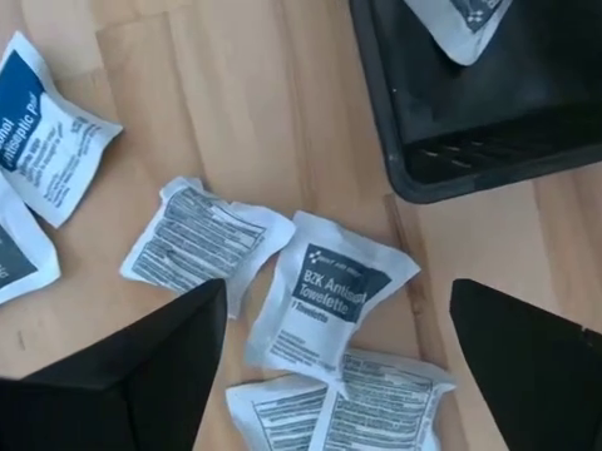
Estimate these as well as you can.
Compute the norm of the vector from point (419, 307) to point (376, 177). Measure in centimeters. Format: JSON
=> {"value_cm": 5.1}
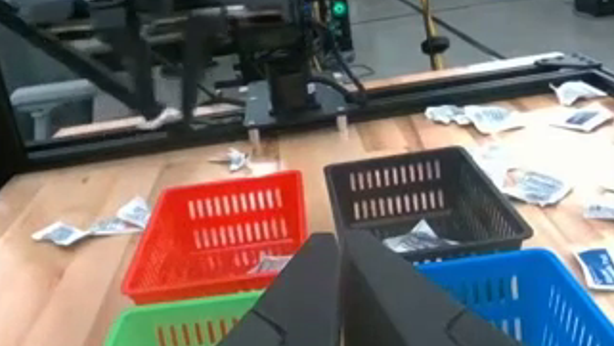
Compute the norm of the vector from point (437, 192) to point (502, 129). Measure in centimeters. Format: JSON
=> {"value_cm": 20.8}
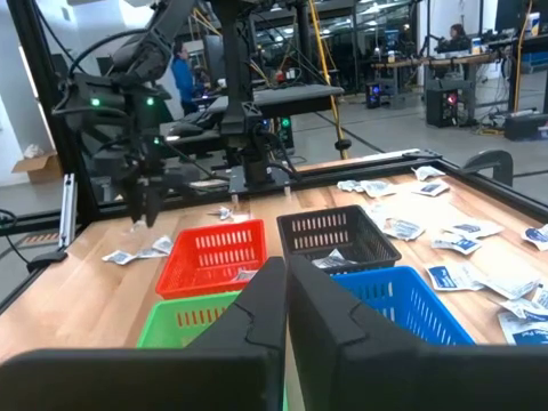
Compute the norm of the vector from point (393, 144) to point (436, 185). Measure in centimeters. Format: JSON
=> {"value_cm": 262.7}
